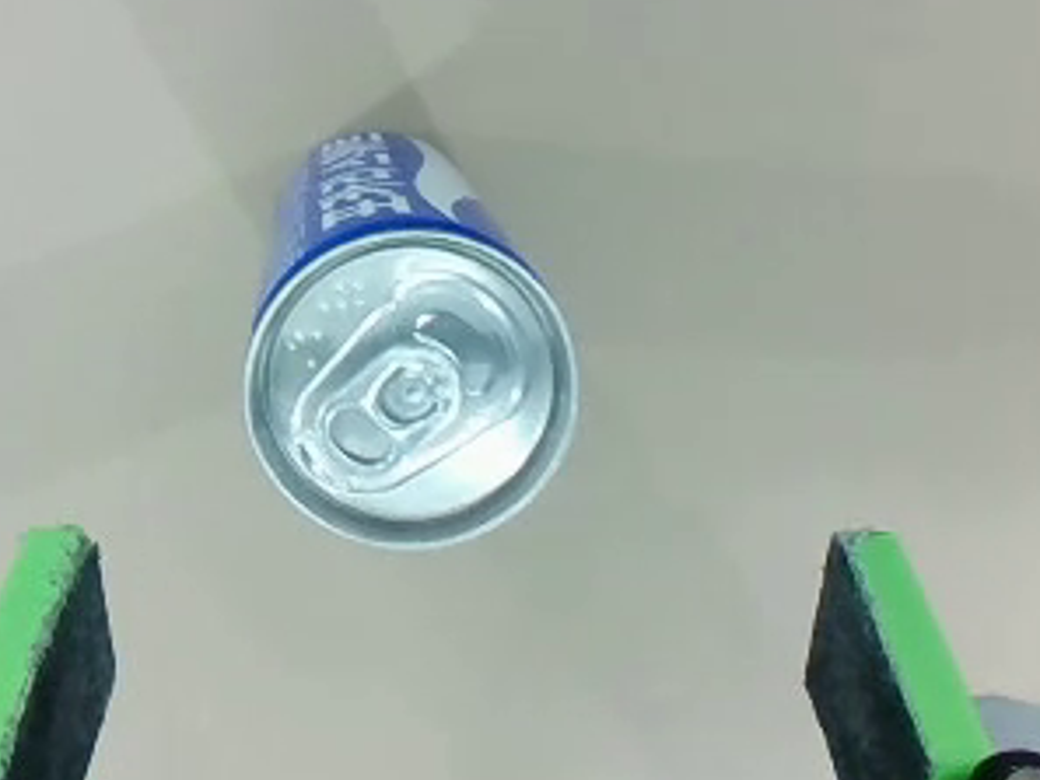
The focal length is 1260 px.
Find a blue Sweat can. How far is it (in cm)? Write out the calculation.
Location: (411, 379)
Edges: (257, 313), (576, 377)
Apparent size = √((576 − 257)² + (377 − 313)²) = 325 px
Actual size ≈ 5.3 cm
Depth = focal length × actual size ÷ apparent size = 1260 × 5.3 ÷ 325 = 20.5 cm
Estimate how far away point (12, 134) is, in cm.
31.3
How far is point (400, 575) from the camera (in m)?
0.352
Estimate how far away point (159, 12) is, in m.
0.312
